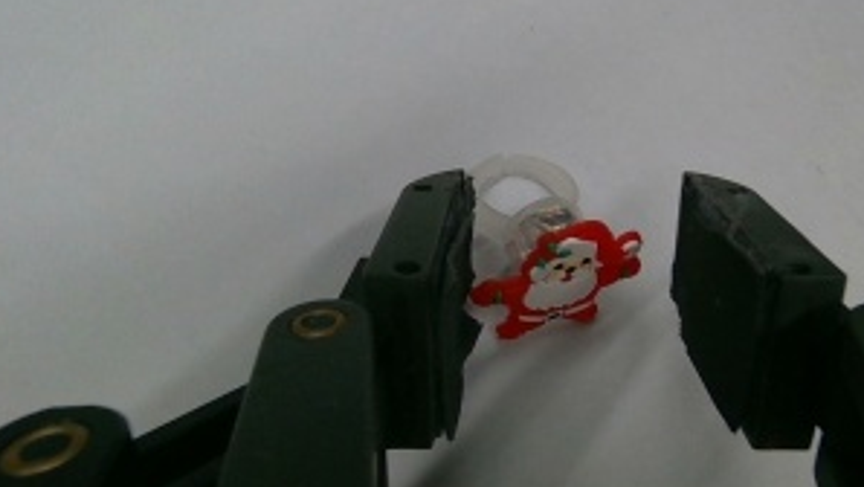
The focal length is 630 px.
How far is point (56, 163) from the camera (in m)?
0.095
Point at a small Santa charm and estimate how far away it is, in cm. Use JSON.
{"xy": [575, 256], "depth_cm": 8.9}
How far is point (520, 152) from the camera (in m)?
0.115
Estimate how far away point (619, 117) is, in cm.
12.5
